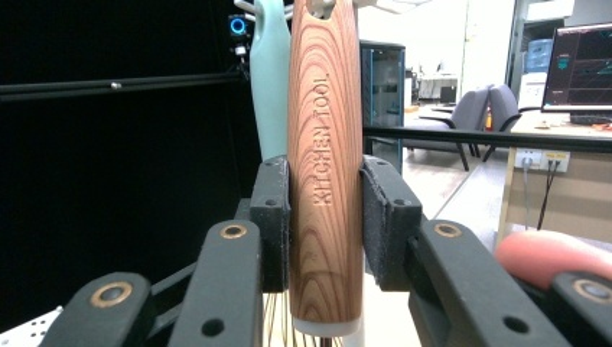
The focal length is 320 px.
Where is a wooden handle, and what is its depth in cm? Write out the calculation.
Pixel: (324, 135)
Edge pixels: (290, 167), (358, 167)
Size in the image = 358 - 290 = 68 px
Physical size ≈ 2.1 cm
Distance from the camera = focal length × physical size / size in the image = 320 × 2.1 / 68 = 9.9 cm
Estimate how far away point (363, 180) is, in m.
0.097
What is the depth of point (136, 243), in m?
1.102
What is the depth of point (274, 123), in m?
0.145
